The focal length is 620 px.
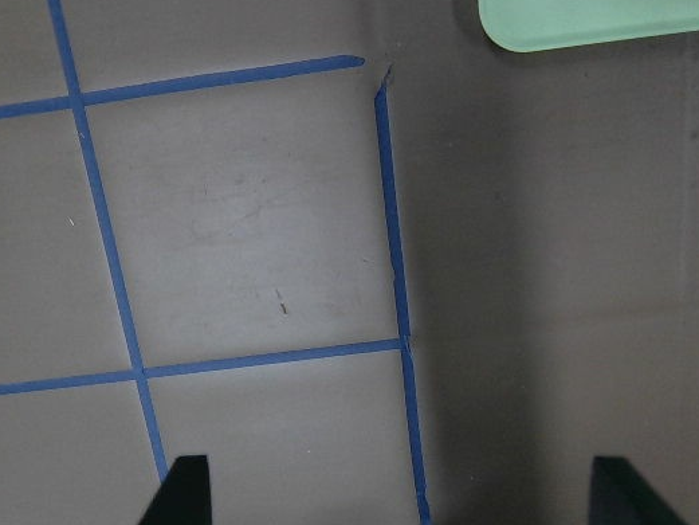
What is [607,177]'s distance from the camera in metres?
0.518

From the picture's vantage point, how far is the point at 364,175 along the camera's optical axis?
516 millimetres

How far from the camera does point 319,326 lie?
0.548m

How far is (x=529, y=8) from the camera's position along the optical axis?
48.3 cm

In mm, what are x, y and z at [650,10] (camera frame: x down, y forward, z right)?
(-193, 485, 230)

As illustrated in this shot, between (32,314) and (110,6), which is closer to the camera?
(110,6)

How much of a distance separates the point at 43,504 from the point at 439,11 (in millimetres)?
571

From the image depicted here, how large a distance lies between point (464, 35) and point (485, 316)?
232 mm

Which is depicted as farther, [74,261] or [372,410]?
[372,410]

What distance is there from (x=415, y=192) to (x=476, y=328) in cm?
13.3

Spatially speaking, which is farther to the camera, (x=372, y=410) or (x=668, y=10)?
(x=372, y=410)

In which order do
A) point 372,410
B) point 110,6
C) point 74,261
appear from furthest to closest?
1. point 372,410
2. point 74,261
3. point 110,6

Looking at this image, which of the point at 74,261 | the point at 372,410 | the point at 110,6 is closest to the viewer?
the point at 110,6

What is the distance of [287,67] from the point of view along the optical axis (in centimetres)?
49.5

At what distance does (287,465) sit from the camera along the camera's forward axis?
1.904 feet

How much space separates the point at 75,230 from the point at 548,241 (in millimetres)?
401

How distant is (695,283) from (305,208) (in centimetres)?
34.0

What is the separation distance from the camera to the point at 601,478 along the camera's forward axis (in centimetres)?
14.0

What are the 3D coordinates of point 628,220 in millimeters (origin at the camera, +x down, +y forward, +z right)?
(-35, 526, 233)

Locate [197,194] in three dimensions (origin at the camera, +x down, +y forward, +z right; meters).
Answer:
(-0.057, 0.518, -0.127)

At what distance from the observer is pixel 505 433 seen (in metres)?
0.573

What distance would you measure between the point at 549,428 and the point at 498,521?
10.6 cm

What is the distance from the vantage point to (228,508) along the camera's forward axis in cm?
59.1
